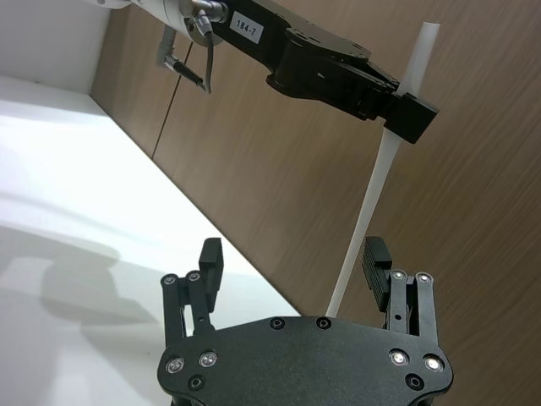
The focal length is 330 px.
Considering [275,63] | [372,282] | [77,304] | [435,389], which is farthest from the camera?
[77,304]

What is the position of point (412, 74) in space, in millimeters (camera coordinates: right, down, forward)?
(70, -64, 165)

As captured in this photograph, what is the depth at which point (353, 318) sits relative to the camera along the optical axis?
43.3 centimetres

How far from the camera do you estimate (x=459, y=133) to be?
0.36 metres

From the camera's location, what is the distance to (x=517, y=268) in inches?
12.71

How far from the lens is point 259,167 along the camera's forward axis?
53.4cm

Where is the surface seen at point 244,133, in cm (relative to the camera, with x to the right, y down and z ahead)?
(-4.5, -11.5, 55.3)

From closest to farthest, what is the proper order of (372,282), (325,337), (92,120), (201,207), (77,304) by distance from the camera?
(325,337) < (372,282) < (77,304) < (201,207) < (92,120)

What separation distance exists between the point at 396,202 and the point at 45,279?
16.01 inches

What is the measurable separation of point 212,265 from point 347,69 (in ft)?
0.37

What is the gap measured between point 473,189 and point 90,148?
2.185ft

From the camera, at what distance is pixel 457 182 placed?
35.7 centimetres

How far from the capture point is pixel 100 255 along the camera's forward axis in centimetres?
42.7

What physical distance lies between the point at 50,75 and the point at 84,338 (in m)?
0.89

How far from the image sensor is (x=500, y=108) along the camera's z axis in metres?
0.33

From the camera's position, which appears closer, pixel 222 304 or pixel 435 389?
pixel 435 389

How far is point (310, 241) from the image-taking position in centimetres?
47.1

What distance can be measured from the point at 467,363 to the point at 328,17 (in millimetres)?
468

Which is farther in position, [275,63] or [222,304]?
[222,304]

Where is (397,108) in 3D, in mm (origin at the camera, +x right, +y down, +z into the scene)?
(64, -47, 167)

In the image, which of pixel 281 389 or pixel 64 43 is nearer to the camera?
pixel 281 389

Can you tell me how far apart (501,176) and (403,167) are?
0.10 meters

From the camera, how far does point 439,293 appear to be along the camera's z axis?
36.6 centimetres
